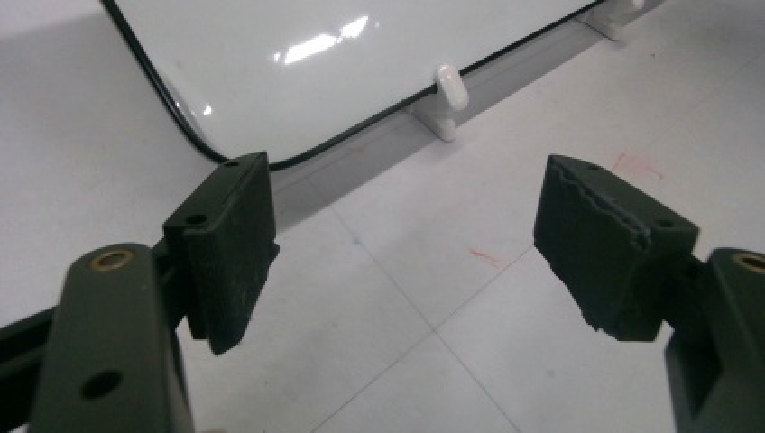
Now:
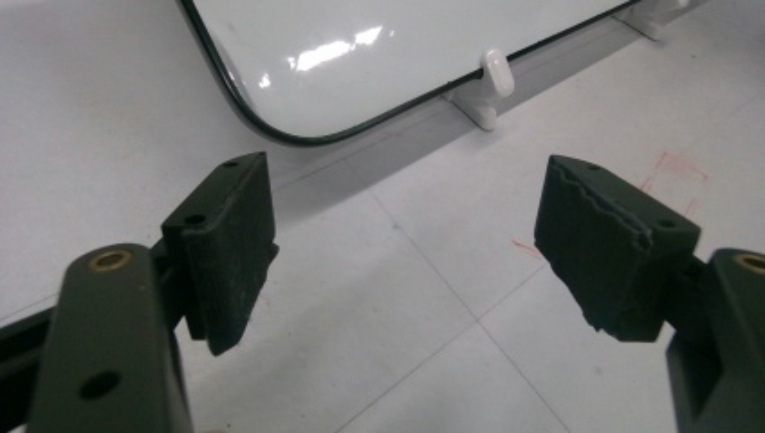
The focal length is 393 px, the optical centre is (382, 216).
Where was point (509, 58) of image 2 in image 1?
[463, 72]
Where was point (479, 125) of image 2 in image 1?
[439, 136]
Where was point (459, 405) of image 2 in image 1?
[415, 413]
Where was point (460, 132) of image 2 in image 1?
[421, 144]
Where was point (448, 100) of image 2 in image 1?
[409, 113]
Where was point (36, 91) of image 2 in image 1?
[4, 124]
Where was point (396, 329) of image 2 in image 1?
[355, 343]
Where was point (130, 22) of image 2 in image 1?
[96, 50]
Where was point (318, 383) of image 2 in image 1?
[279, 399]
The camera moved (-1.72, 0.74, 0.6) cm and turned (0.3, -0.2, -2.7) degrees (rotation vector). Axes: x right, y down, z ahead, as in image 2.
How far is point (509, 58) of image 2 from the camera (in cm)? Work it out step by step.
In image 1: (463, 72)
Lens distortion: small
Corrected for the turn = (463, 72) rotated by (-0.3, 0.2, 2.7) degrees = (471, 78)
Parallax in x = 471 − 509 = -38 px
Pixels from centre = 471 − 382 = 89 px
Depth = (focal length × move right − pixels from centre × move ahead) / parallax = (393 × (-1.72) − 89 × 0.6) / (-38) = (-675.96 − 53.4) / (-38) = -729.36 / (-38) = 19.2 cm
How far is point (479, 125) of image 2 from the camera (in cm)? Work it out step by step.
In image 1: (439, 136)
Lens distortion: small
Corrected for the turn = (439, 136) rotated by (-0.3, 0.2, 2.7) degrees = (444, 141)
Parallax in x = 444 − 479 = -35 px
Pixels from centre = 444 − 382 = 62 px
Depth = (focal length × move right − pixels from centre × move ahead) / parallax = (393 × (-1.72) − 62 × 0.6) / (-35) = (-675.96 − 37.2) / (-35) = -713.16 / (-35) = 20.4 cm
